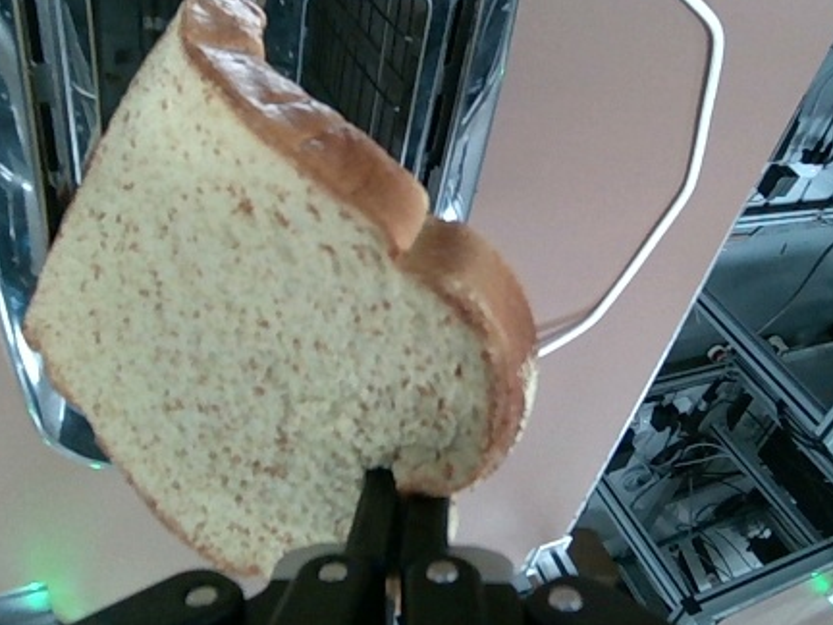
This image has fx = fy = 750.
**In this image, is the bread at (263,357) narrower than 7 inches?
1: Yes 2: No**
1

